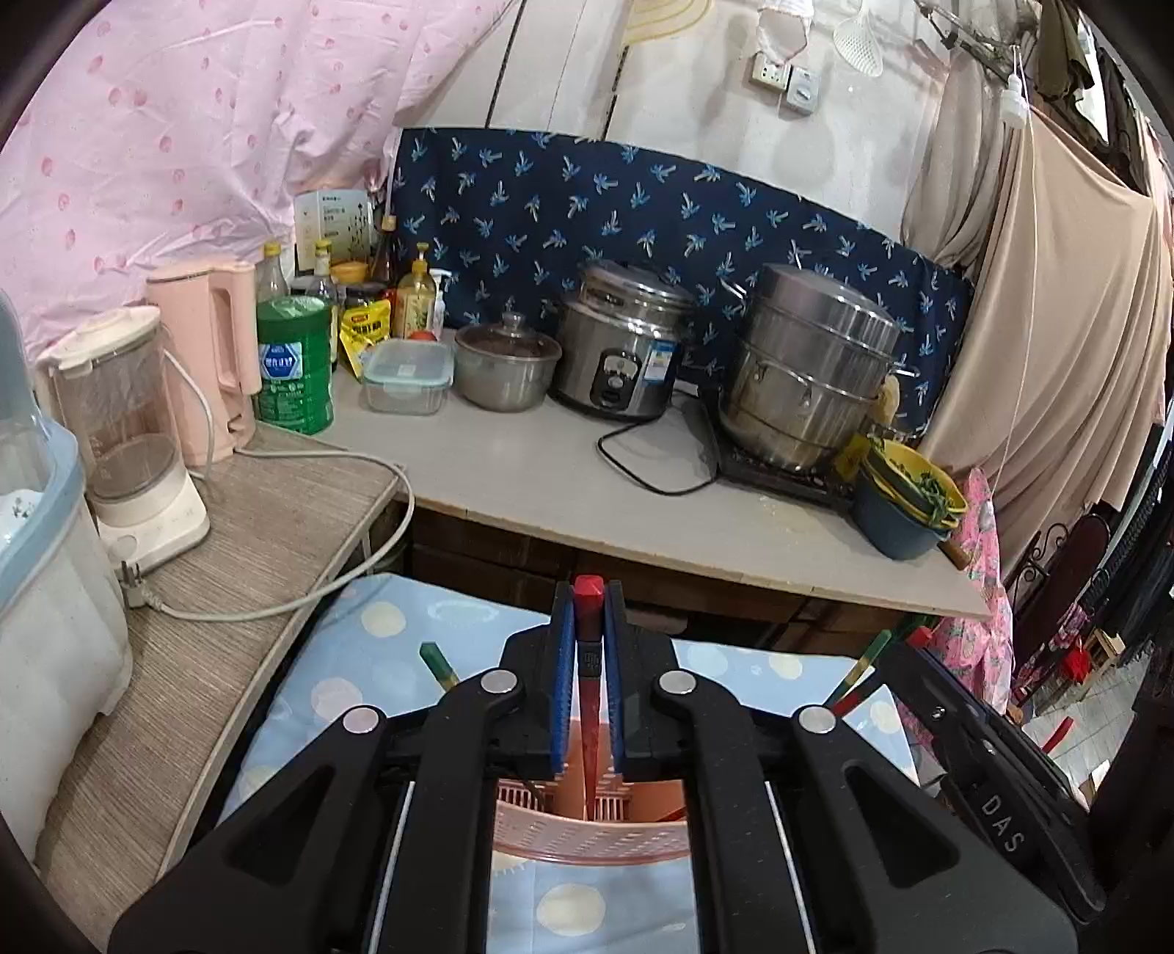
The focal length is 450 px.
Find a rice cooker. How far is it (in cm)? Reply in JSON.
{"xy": [621, 332], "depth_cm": 71.5}
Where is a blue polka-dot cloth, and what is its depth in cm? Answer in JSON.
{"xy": [360, 654], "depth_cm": 36.7}
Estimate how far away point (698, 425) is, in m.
0.916
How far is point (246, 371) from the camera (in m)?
0.385
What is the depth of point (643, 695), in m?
0.075
